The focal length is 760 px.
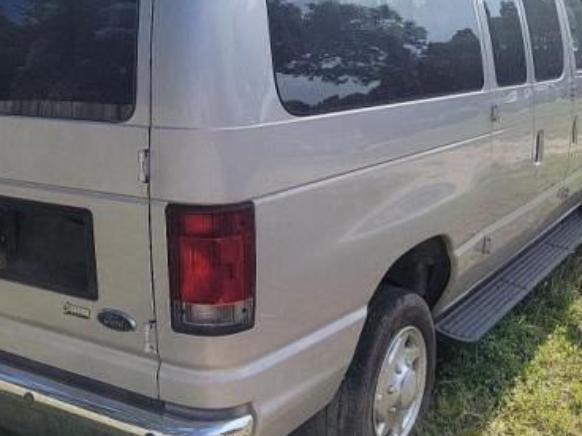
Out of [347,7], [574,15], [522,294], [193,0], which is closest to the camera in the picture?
[193,0]

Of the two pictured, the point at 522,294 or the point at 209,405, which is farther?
the point at 522,294

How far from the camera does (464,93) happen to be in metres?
3.36

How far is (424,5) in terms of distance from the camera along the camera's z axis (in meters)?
3.14

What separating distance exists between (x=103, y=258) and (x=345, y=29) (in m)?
1.13

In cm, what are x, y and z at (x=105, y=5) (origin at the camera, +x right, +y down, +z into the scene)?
(-55, -63, 225)

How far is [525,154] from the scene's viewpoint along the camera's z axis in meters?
4.16

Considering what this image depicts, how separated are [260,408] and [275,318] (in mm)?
279

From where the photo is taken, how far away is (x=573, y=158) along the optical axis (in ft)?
16.8

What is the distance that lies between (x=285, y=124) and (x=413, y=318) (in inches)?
48.2

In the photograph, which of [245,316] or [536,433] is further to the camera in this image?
[536,433]

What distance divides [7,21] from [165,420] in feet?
4.47

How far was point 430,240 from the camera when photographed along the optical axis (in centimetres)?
335

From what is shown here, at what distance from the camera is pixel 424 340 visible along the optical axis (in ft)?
10.8

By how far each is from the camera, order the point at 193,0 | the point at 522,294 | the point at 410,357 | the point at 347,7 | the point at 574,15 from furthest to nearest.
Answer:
the point at 574,15 → the point at 522,294 → the point at 410,357 → the point at 347,7 → the point at 193,0

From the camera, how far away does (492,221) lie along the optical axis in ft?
12.7

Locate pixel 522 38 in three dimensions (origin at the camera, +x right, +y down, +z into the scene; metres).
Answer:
(1.26, -0.98, 4.12)

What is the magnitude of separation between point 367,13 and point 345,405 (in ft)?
4.76

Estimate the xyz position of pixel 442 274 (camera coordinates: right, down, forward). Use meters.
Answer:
(0.70, 0.26, 3.57)

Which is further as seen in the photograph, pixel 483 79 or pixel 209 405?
pixel 483 79

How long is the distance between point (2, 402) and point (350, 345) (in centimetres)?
121

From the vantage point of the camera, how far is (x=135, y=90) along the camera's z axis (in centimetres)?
217

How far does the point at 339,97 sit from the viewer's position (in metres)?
2.55
